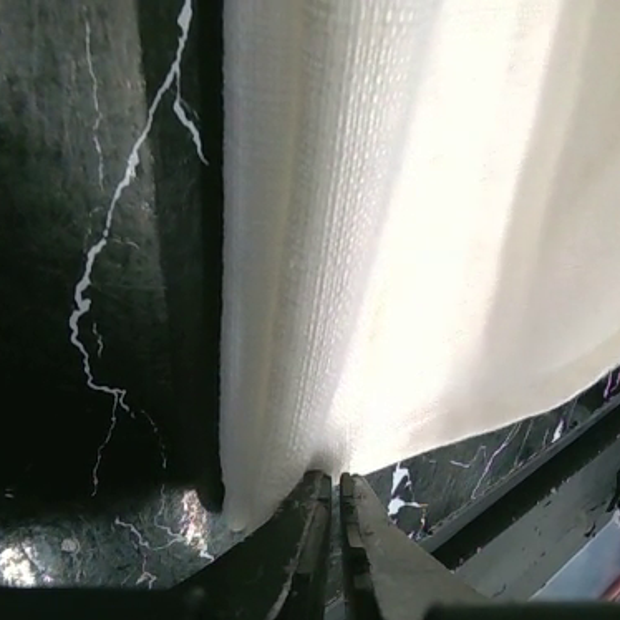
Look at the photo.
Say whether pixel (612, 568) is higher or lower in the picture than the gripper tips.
lower
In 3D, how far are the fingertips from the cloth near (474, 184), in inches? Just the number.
3.0
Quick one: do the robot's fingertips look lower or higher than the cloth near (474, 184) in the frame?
lower
